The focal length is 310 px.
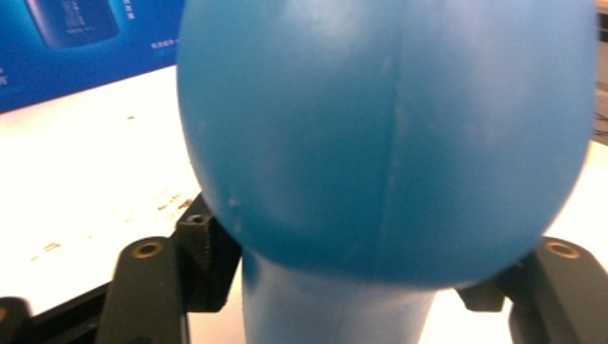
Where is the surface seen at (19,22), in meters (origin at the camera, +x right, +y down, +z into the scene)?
(-0.247, -0.130, 0.271)

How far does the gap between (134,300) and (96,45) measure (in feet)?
1.166

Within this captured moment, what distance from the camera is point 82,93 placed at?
32.6cm

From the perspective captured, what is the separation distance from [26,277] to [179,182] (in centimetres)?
10.0

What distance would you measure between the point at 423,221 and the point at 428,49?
24 millimetres

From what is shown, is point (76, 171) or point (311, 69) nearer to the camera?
point (311, 69)

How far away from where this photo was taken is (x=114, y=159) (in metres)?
0.249

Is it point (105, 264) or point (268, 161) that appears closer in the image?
point (268, 161)

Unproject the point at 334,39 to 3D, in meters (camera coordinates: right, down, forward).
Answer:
(0.004, -0.017, 0.041)

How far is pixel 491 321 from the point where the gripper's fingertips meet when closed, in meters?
0.126

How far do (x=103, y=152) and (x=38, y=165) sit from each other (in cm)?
4.6

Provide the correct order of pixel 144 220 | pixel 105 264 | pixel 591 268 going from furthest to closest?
pixel 144 220, pixel 105 264, pixel 591 268

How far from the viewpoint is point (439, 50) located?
0.132 feet

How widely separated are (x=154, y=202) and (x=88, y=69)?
0.678 feet

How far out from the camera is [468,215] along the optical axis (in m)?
0.047

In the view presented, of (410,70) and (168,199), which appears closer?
(410,70)

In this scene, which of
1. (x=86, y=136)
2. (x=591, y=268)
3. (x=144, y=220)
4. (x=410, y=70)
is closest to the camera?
(x=410, y=70)

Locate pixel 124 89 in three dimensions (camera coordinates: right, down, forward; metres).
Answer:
(-0.195, -0.089, 0.336)

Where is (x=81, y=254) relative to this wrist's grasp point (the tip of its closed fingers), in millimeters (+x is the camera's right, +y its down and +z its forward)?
(-141, 43, 72)

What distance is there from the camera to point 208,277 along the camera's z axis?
7.2 centimetres

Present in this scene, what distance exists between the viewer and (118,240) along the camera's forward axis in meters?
0.192

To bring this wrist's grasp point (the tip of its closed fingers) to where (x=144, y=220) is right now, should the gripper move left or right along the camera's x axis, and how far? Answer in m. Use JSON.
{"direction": "left", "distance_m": 0.114}

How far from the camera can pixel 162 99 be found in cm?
32.3

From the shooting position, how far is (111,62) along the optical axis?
33.5 cm

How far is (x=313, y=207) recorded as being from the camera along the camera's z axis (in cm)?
4.8

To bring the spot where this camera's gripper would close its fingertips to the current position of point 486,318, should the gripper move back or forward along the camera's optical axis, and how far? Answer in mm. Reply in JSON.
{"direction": "forward", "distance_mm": 51}

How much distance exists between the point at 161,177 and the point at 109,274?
0.081 meters
